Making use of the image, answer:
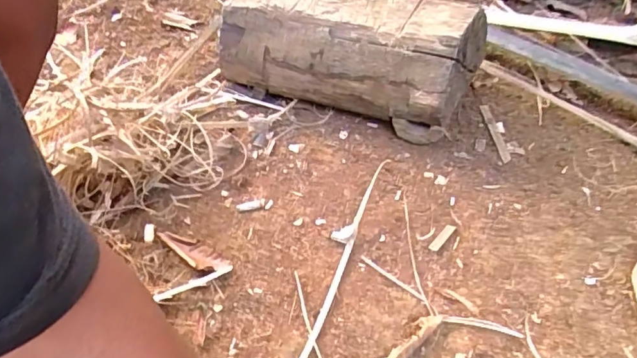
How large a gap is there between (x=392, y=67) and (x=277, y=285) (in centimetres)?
25.6

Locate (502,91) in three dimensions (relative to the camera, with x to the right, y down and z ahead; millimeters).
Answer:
(233, -111, 656)

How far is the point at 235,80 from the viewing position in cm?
64.7

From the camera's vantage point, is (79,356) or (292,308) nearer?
(79,356)

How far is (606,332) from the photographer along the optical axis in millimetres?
432

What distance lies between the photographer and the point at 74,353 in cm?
16.2

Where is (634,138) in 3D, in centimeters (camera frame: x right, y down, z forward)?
(35.6, -4.6, 58.8)

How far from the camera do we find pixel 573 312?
445mm

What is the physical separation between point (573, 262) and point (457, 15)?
0.905ft

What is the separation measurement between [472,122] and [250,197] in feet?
0.907

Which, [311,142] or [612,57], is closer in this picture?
[311,142]

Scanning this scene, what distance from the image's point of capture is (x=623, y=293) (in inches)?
17.95

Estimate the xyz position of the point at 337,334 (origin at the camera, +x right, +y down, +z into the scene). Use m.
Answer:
(0.017, 0.139, 0.449)

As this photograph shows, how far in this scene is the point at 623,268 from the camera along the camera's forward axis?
0.473 meters

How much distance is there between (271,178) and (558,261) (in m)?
0.305

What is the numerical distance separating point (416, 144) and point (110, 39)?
1.714ft

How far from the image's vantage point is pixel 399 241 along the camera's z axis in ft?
1.664

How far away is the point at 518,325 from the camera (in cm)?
43.8

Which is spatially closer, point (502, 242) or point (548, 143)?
point (502, 242)

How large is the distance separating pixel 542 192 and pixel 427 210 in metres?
0.121

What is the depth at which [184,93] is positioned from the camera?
64.7 centimetres

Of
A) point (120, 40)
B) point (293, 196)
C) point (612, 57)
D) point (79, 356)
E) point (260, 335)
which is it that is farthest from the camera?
point (120, 40)

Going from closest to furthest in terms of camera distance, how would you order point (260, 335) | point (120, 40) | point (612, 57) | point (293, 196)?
point (260, 335), point (293, 196), point (612, 57), point (120, 40)
